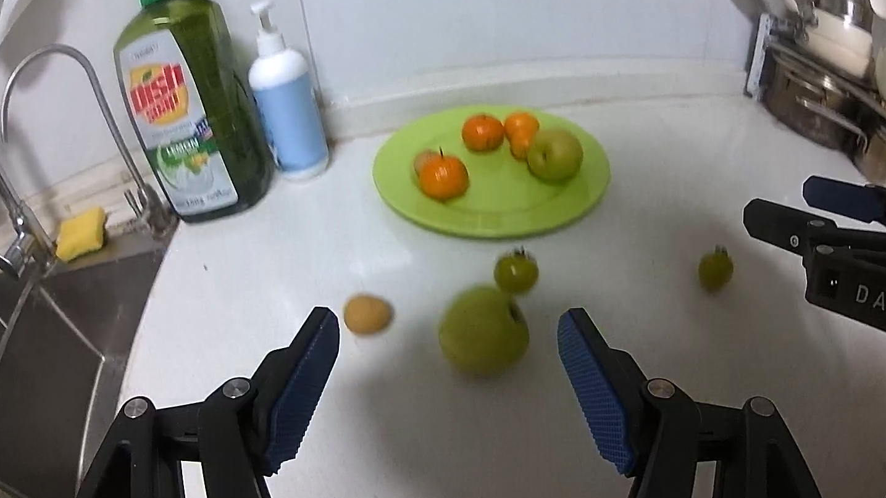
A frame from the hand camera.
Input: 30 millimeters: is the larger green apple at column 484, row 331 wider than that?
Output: yes
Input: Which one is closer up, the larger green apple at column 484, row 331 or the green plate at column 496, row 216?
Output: the larger green apple
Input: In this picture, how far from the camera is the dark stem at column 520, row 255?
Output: Looks like 24.3 centimeters.
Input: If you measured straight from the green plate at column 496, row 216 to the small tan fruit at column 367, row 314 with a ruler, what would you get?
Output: Around 13.0 centimeters.
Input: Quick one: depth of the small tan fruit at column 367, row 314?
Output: It's about 22.0 centimeters away.
